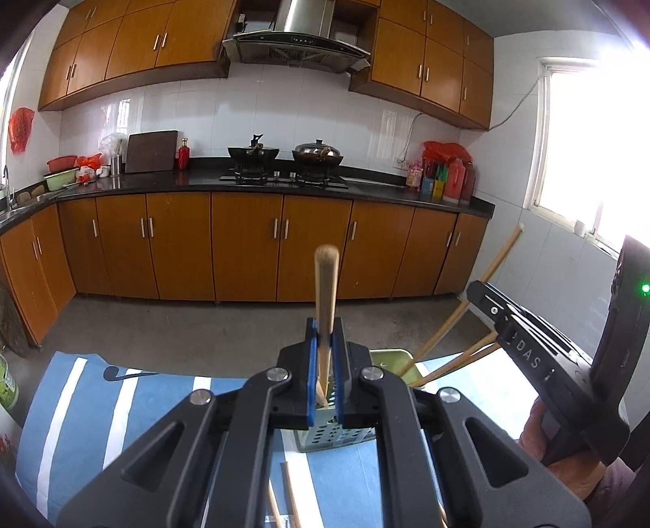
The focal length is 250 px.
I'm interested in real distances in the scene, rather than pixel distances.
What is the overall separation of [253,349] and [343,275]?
0.702 meters

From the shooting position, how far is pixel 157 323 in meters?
1.201

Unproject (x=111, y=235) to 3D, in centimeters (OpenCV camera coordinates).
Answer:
(-123.6, -17.2, 104.8)

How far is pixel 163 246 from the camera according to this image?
1.179 m

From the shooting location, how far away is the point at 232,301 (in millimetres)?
1455

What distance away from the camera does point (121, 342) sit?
3.261 feet

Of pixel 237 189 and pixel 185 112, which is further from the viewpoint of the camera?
pixel 185 112

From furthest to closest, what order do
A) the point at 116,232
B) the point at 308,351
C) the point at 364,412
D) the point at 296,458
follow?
the point at 116,232
the point at 296,458
the point at 308,351
the point at 364,412

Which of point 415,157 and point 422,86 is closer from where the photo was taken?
point 422,86

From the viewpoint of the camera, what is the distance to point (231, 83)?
1.309 m

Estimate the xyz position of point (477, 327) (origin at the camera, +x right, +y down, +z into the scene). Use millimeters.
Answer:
(1171, 478, 1613)

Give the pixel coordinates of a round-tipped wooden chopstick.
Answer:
(325, 293)

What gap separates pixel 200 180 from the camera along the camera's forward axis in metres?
1.172

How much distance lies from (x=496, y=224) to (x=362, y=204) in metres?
1.123

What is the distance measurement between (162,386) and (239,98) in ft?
5.772

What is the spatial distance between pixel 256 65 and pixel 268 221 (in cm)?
118.5

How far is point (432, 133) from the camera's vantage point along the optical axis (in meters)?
1.790

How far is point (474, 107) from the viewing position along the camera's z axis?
54.40 inches
